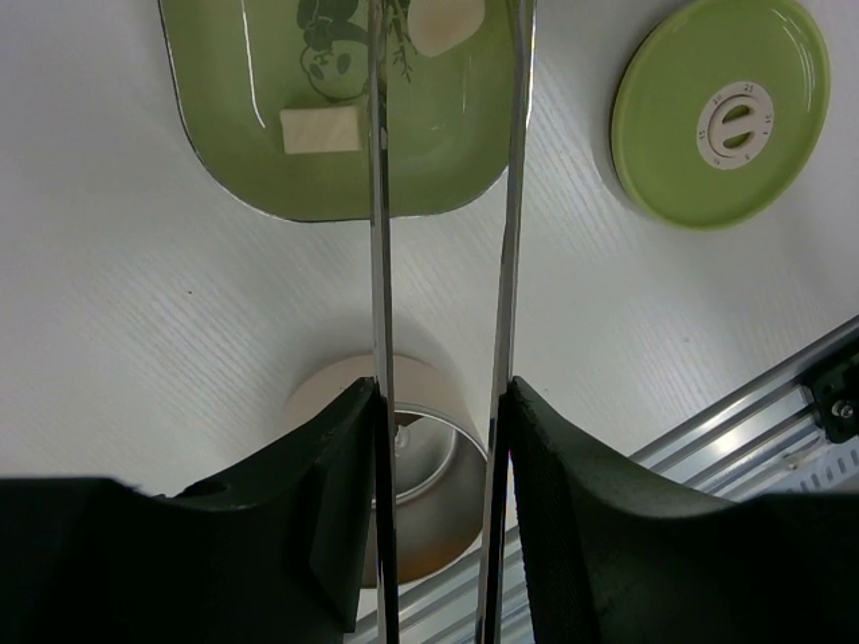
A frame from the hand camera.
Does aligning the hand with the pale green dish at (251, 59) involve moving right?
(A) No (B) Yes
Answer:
A
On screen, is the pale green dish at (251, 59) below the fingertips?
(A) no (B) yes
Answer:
A
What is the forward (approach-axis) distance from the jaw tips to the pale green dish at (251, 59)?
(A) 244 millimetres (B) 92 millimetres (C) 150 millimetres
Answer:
C
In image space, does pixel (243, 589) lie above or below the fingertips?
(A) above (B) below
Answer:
B
